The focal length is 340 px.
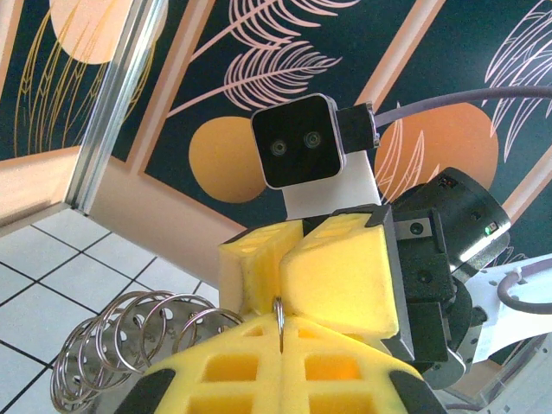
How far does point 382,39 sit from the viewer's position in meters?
0.596

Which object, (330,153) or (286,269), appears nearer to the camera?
(286,269)

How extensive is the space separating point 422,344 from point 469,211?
105 millimetres

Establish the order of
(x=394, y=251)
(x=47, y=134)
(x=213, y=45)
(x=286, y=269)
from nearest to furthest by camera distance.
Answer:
(x=286, y=269) < (x=394, y=251) < (x=47, y=134) < (x=213, y=45)

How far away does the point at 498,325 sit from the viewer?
0.259 metres

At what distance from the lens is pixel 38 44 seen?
44.8 centimetres

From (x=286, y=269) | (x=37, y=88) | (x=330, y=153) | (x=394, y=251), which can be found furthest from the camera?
(x=37, y=88)

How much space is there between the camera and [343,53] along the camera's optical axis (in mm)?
609

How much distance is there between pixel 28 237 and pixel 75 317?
0.594 ft

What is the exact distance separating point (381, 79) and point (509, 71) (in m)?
0.215

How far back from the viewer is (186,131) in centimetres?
68.1

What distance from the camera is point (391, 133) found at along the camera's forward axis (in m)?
0.643

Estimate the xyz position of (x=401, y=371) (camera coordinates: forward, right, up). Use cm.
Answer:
(6.4, 2.4, -3.1)

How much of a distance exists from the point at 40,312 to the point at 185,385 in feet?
1.634

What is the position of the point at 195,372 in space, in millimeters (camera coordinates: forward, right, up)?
(64, -15, -31)

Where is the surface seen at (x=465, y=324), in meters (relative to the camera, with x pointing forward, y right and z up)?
(0.252, 0.141, -0.087)

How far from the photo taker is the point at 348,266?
9.7 centimetres

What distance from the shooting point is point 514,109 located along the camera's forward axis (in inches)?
24.00

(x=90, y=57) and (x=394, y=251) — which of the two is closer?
(x=394, y=251)

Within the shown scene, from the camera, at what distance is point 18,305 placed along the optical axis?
17.25 inches

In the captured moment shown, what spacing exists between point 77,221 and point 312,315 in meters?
0.670

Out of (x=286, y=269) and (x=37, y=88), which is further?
(x=37, y=88)

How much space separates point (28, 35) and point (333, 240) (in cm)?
51.8
